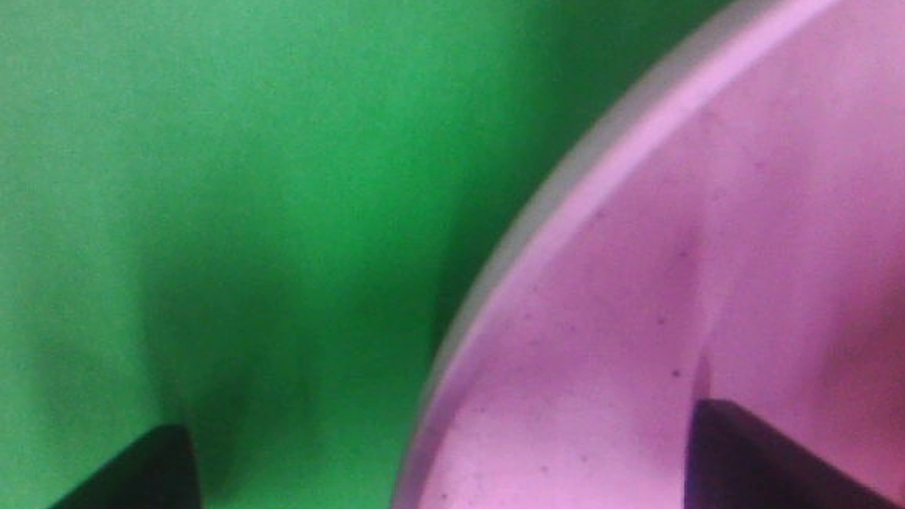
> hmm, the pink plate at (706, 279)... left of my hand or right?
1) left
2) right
2
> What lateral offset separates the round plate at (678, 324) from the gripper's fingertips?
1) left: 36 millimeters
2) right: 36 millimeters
2
